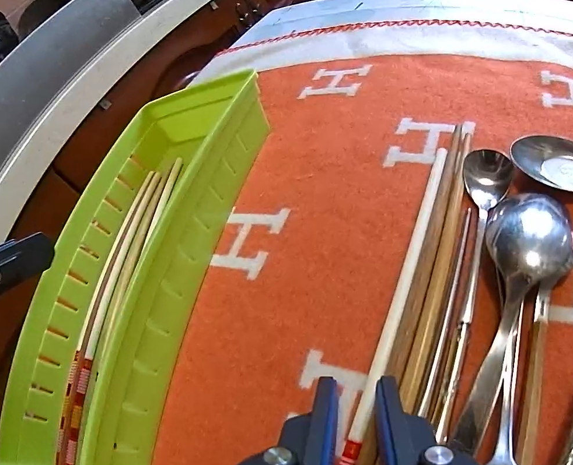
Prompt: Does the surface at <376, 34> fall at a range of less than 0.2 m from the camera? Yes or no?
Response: No.

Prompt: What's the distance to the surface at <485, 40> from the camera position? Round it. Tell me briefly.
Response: The camera is separated from the surface at <485, 40> by 23 cm.

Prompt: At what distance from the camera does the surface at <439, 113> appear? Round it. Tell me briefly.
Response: The z-distance from the camera to the surface at <439, 113> is 20 cm.

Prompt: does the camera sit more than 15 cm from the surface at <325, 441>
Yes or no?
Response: No.

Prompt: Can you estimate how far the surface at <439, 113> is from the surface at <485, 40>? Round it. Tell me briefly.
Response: Taking depth into account, the surface at <485, 40> and the surface at <439, 113> are 12 cm apart.

